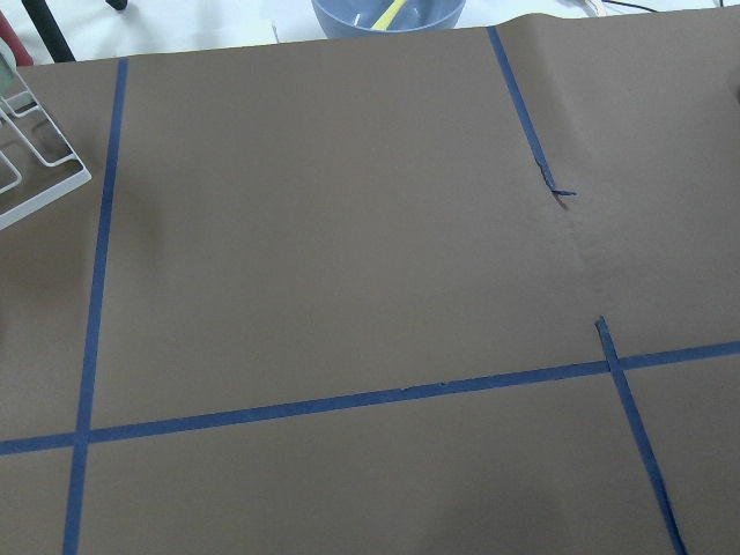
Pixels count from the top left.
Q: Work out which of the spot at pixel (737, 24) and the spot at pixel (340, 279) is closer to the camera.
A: The spot at pixel (340, 279)
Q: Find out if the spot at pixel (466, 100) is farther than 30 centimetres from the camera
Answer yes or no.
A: Yes
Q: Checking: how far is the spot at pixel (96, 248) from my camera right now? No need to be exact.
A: Roughly 46 centimetres
